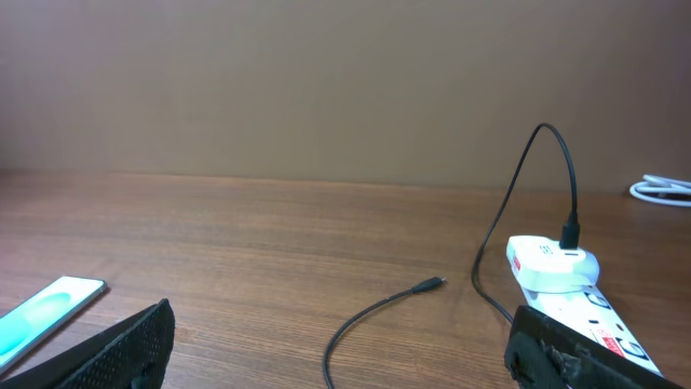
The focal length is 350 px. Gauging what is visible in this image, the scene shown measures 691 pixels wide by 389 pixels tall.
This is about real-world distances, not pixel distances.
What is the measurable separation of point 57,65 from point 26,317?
1.802 ft

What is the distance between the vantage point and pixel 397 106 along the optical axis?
1.889ft

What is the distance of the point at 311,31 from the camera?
554 mm

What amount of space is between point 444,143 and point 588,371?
0.547 meters

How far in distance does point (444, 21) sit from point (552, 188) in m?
0.323

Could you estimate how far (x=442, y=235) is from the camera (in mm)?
474

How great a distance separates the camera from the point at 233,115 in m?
0.645

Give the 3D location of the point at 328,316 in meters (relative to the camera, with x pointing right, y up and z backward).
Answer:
(-0.013, -0.122, -0.349)

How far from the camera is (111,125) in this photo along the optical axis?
71.4cm

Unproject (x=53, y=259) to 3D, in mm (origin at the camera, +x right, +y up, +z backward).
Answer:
(-386, -88, -463)

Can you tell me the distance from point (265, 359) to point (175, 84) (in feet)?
1.772

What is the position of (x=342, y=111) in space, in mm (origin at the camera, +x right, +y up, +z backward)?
(1, 140, -599)

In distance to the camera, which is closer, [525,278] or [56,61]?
[525,278]

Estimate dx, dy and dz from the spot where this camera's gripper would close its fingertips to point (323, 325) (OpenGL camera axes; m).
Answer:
(-0.018, -0.093, -0.243)

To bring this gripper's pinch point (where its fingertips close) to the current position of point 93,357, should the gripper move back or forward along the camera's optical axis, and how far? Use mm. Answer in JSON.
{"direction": "back", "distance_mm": 30}

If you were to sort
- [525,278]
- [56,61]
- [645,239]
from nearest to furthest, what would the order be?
1. [525,278]
2. [645,239]
3. [56,61]

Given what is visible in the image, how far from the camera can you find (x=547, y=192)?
56.9cm

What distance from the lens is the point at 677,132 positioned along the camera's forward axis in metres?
0.507

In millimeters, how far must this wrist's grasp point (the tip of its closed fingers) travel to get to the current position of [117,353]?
52

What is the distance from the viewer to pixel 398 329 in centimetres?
32.9

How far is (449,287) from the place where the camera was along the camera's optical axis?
37.7cm

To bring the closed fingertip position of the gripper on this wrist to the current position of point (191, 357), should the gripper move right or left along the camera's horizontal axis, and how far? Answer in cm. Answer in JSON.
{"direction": "left", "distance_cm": 13.4}

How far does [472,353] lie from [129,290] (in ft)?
1.221

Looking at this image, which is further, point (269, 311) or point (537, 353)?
point (269, 311)

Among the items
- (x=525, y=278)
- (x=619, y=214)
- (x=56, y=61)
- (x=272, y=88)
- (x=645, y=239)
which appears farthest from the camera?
(x=56, y=61)

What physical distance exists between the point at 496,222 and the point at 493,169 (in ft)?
0.421
